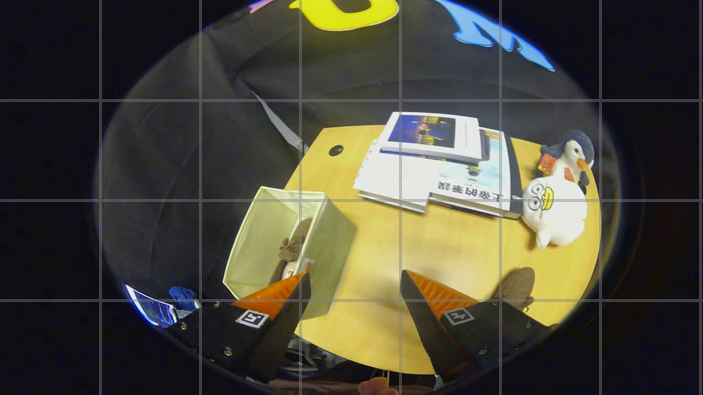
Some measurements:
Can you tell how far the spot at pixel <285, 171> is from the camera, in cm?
100.0 cm
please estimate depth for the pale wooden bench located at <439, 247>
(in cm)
34.1 cm
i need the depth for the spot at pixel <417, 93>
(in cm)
43.4 cm
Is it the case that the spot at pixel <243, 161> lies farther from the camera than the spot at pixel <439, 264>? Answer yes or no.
yes
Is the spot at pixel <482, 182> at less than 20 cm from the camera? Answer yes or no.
no
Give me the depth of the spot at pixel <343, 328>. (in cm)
31.0 cm
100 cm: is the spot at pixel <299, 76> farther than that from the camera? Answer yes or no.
no
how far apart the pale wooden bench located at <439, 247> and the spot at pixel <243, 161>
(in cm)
92.2 cm
